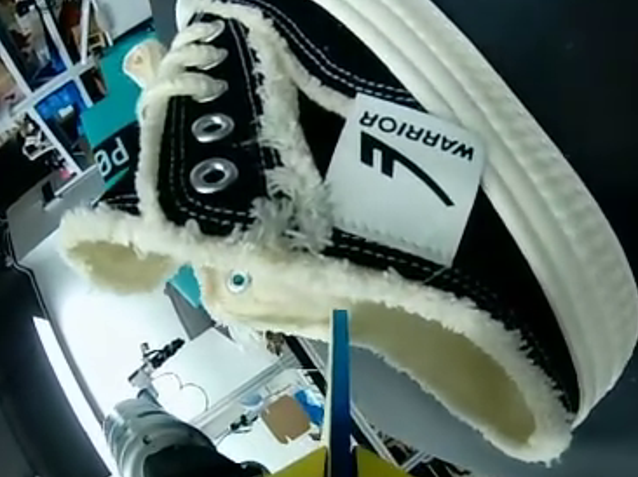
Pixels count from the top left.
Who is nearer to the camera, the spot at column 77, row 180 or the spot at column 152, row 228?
spot at column 152, row 228
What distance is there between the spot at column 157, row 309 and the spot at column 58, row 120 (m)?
1.913
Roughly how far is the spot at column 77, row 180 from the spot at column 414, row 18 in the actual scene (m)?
3.858
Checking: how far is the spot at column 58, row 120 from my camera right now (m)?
2.184
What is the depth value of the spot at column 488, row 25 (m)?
0.086
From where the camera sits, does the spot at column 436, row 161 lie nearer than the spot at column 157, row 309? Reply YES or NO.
YES.
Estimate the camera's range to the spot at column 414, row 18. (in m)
0.090
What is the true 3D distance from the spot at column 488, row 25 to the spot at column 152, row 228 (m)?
0.104
